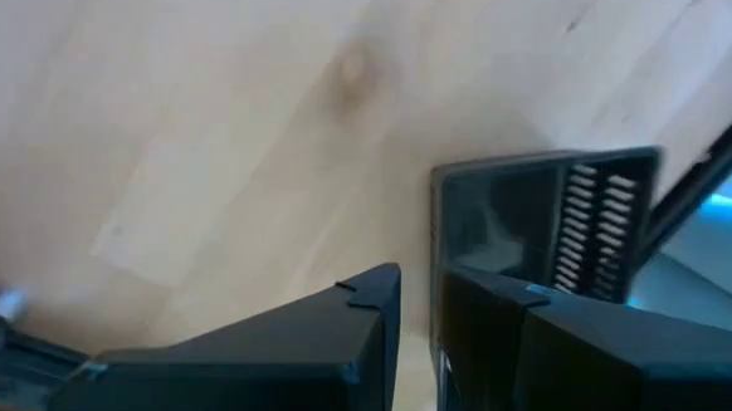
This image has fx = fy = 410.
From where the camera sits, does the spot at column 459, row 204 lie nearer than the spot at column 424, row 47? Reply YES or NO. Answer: NO.
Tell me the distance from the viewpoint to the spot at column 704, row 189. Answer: 0.293 m.
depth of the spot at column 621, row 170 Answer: 0.225 m.
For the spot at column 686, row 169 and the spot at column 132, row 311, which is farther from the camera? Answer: The spot at column 686, row 169.
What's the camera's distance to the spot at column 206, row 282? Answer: 0.242 m.
